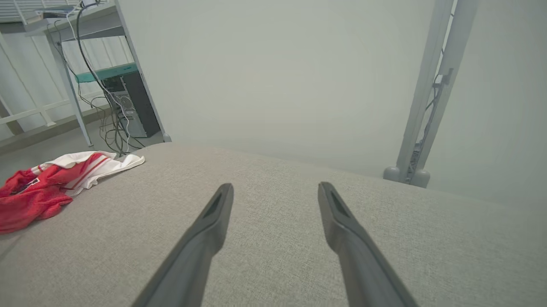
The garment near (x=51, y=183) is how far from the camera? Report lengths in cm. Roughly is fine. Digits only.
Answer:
34
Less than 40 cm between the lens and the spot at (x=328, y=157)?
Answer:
nope
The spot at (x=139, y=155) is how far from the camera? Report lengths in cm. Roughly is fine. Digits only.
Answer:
53
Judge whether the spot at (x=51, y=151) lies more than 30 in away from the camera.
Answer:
yep
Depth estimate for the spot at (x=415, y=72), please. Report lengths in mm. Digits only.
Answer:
474
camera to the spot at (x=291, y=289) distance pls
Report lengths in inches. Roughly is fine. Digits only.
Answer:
8
